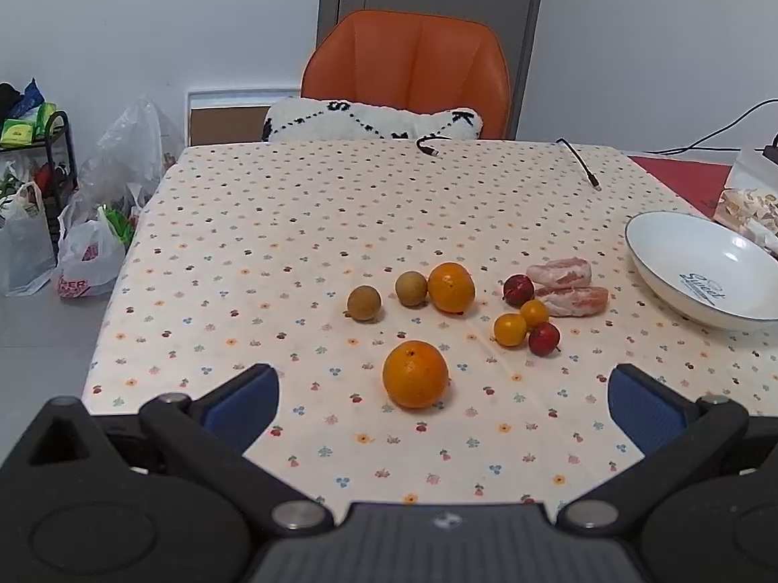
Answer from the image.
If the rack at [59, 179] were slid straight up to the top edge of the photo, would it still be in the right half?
no
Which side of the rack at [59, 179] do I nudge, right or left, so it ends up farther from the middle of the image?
right
